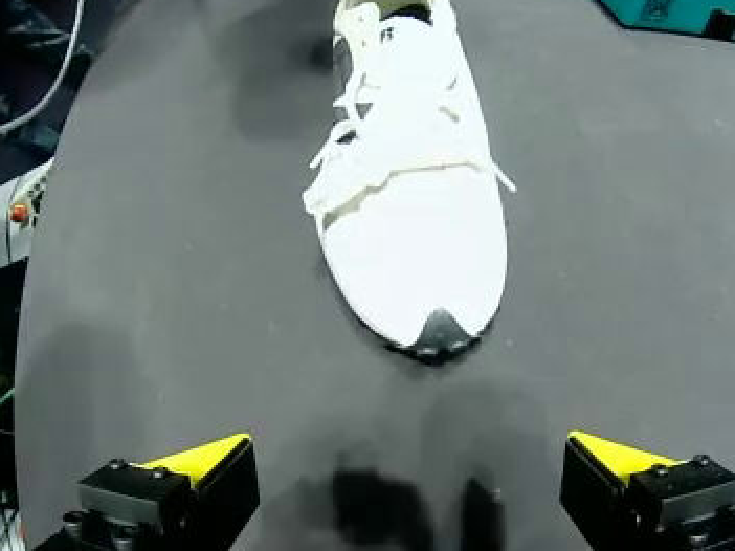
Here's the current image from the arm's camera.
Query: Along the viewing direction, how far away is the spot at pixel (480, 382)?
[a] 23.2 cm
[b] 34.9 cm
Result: a
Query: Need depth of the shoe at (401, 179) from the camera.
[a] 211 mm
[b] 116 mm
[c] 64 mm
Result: a
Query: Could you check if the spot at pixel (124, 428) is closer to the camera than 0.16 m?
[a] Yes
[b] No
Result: b
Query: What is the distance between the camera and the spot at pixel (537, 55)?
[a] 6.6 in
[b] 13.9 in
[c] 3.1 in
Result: b
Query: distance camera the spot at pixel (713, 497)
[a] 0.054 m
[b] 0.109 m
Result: a
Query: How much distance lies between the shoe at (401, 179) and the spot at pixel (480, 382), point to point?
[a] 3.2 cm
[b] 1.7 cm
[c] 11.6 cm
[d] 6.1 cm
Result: c
